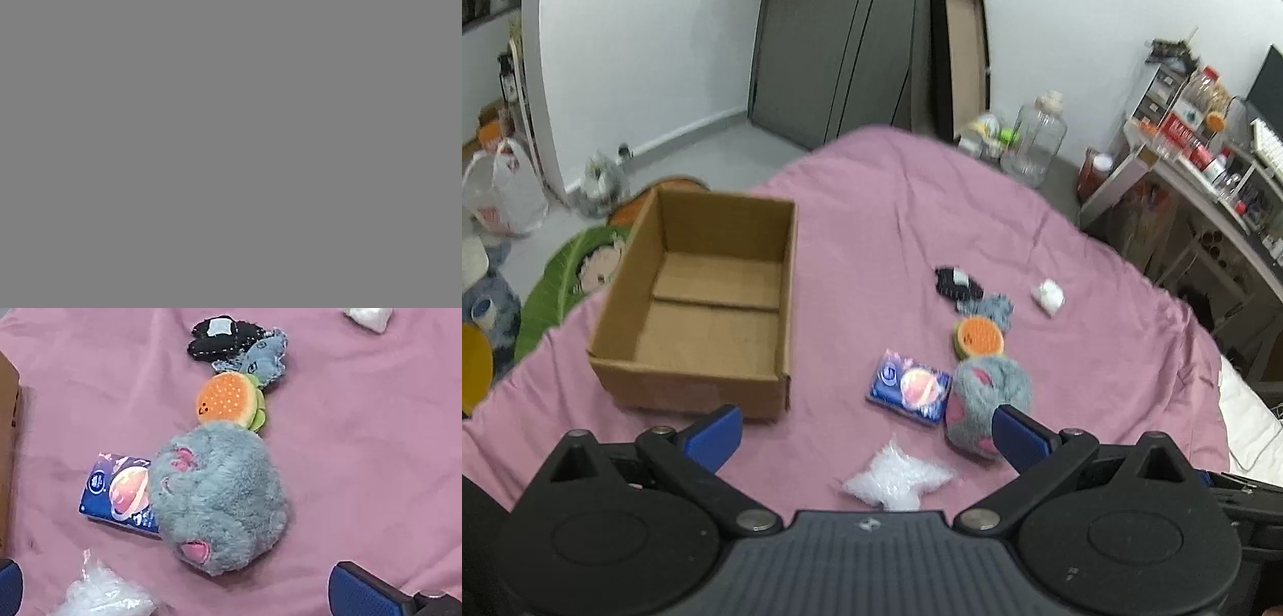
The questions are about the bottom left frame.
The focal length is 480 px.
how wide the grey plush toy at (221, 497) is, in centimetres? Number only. 7.8
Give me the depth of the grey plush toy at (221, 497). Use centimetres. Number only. 26.4
